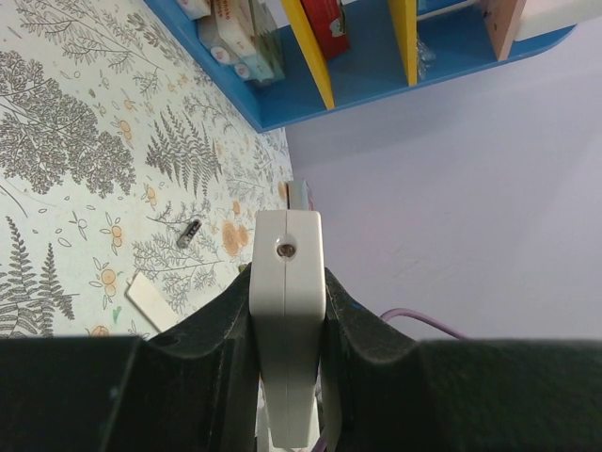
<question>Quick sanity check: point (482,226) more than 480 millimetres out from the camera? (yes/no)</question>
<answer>Yes</answer>
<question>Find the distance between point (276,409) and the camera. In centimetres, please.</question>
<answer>14.2 centimetres</answer>
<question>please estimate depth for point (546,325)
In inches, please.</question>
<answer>28.1 inches</answer>
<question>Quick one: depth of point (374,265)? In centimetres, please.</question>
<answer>82.2 centimetres</answer>
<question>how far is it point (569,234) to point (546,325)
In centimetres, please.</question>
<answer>18.5 centimetres</answer>
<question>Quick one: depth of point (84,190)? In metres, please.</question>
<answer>0.258 metres</answer>
